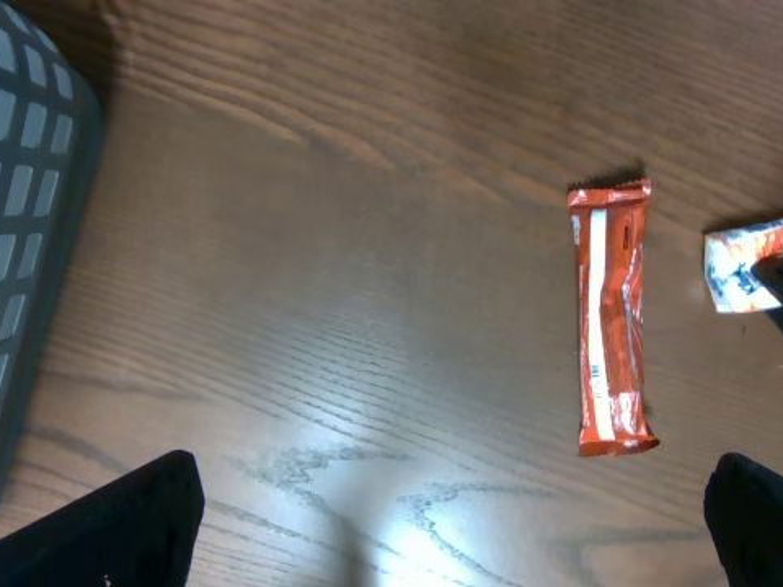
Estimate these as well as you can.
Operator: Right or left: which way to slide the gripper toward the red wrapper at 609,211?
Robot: right
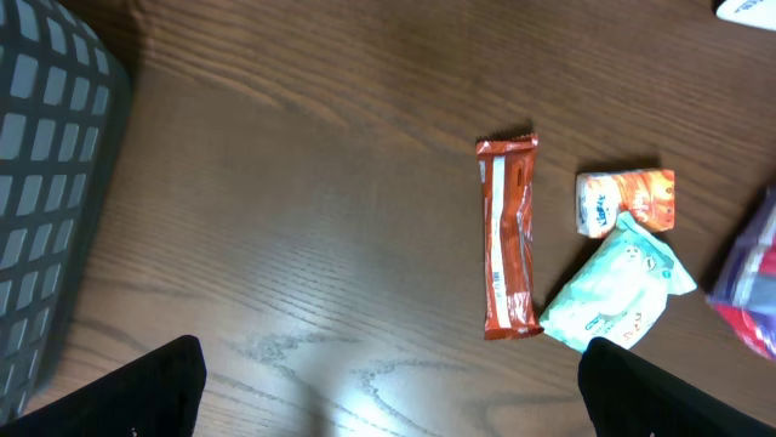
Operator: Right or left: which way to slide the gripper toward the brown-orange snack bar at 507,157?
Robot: right
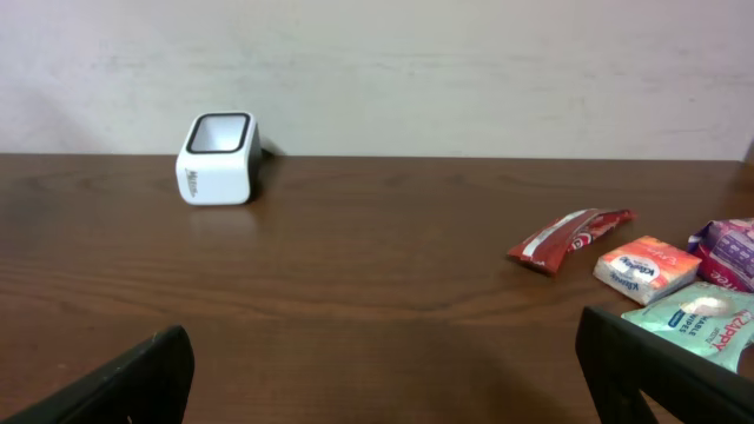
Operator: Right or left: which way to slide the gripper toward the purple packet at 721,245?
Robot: right
